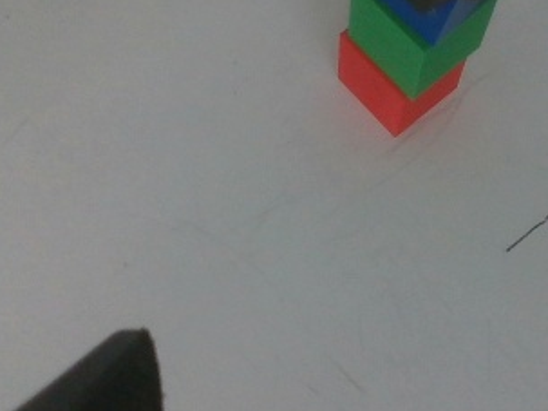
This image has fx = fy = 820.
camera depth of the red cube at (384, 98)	420 mm
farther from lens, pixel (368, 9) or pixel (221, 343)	Pixel (221, 343)
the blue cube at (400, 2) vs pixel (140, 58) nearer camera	The blue cube at (400, 2)
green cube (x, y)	(404, 53)
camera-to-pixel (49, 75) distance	492 mm
